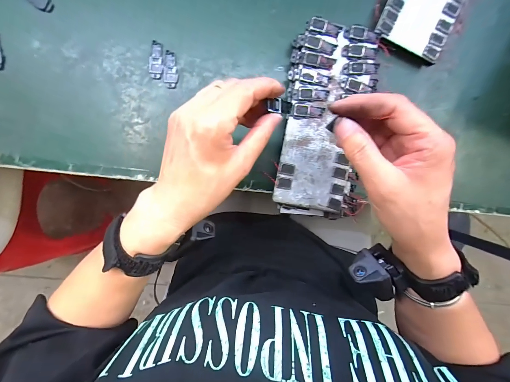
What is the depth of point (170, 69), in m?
0.293
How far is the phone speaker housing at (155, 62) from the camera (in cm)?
29.3
